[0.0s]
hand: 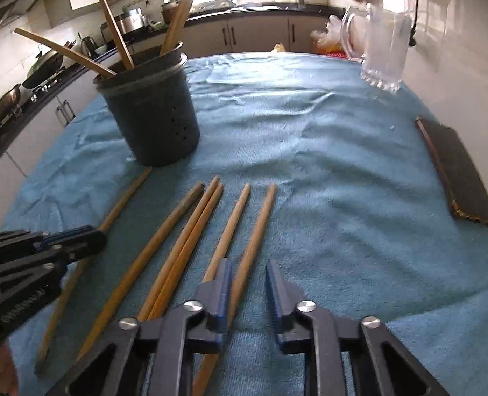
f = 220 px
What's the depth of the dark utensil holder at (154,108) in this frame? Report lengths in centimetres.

The depth is 14.8 centimeters.

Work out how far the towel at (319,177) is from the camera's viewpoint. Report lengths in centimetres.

Roughly 16.6 centimeters.

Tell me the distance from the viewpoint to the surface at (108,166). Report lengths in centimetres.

Depth: 21.1 centimeters.

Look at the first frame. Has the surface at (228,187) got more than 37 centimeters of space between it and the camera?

no

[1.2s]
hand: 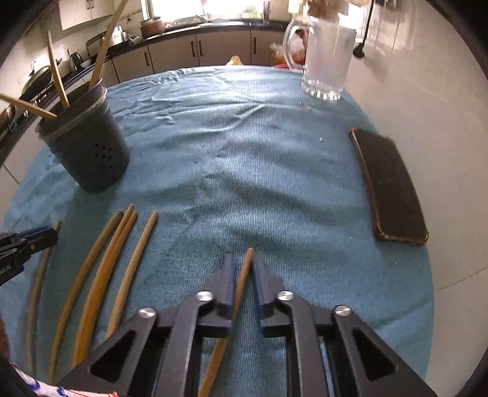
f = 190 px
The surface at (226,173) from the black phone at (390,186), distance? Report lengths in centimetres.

I'd say 17.4 centimeters.

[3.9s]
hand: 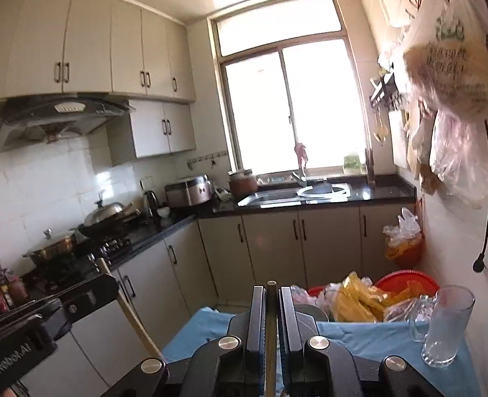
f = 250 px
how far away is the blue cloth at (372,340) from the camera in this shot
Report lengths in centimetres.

Around 41.2 centimeters.

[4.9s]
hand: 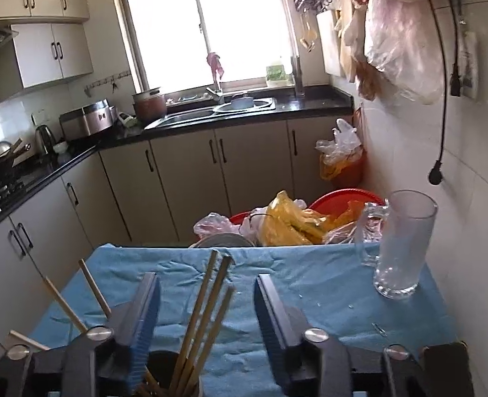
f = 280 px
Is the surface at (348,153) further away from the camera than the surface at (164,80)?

no

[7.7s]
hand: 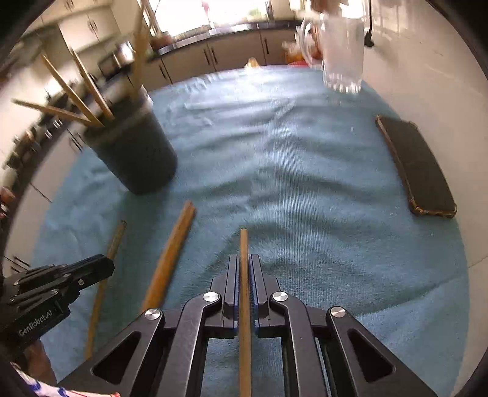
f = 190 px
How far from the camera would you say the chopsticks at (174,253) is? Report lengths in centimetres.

Approximately 15.0 centimeters.

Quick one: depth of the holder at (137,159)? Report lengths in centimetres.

About 15.8 centimeters from the camera.

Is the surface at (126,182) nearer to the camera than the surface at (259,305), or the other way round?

The closer one is the surface at (259,305).

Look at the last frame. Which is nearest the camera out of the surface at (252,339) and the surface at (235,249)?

The surface at (252,339) is nearer the lens.

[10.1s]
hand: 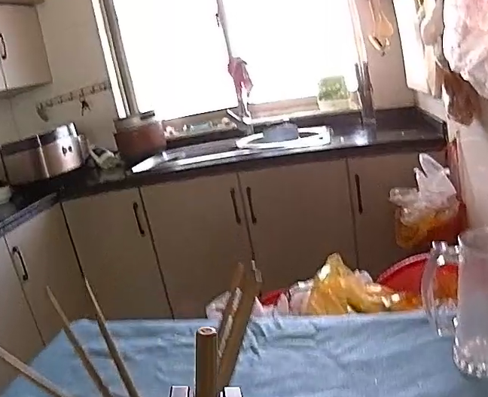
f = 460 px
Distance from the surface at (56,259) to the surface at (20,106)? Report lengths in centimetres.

Approximately 103.3 centimeters.

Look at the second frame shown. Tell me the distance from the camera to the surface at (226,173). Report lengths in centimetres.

Looks like 16.8 centimeters.

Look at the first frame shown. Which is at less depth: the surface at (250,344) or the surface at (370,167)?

The surface at (250,344) is closest.

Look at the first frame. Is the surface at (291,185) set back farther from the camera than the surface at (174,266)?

yes

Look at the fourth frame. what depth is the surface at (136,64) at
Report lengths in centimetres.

Around 181.4 centimeters.

